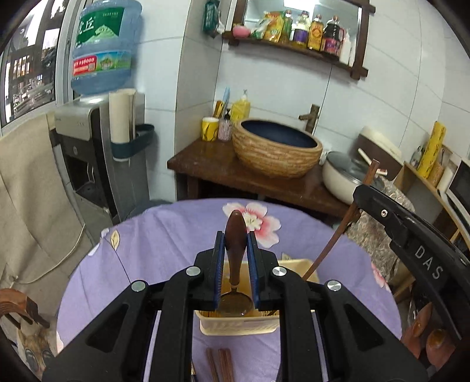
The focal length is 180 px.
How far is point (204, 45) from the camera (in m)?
0.594
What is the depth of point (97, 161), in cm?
47.5
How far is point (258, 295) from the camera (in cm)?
6.6
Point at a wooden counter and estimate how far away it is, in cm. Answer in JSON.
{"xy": [211, 167], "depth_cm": 67.0}
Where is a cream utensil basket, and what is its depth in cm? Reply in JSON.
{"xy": [238, 326], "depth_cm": 17.5}
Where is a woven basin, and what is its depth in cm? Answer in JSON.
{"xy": [276, 147], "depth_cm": 56.8}
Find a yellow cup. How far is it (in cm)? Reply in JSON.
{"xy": [210, 129], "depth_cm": 85.0}
